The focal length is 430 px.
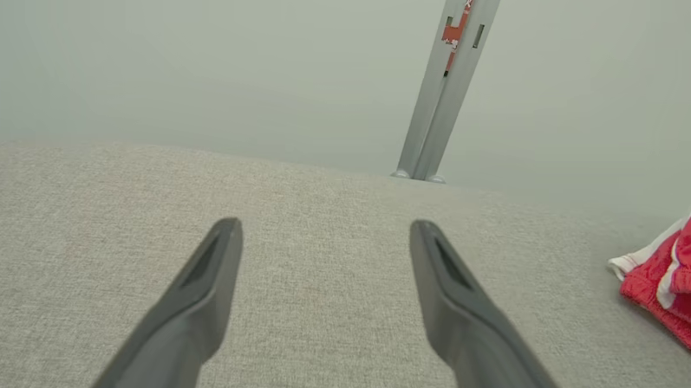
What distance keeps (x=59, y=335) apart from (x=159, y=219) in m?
0.11

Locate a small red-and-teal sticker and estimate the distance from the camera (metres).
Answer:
(453, 33), 0.661 metres

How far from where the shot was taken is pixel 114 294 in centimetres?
22.3

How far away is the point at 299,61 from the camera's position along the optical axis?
65.8cm

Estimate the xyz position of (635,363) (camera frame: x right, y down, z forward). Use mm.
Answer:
(177, 104, 262)

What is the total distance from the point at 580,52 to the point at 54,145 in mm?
734

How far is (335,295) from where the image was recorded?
10.13 inches

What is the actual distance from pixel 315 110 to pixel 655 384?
0.56 metres

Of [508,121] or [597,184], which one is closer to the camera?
[508,121]

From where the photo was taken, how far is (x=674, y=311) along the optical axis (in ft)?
0.95

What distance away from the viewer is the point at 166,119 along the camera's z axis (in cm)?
68.4

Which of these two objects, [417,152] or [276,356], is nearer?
[276,356]

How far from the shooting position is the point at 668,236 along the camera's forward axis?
0.33 metres

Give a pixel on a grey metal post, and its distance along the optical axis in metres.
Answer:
[452, 87], 0.703 metres

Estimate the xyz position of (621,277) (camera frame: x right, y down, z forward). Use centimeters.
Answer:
(21.5, 6.6, 34.1)

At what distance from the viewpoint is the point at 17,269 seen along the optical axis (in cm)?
22.6

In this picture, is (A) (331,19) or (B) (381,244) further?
(A) (331,19)

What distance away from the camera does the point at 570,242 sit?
38.0 cm

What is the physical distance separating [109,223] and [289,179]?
16.1 centimetres
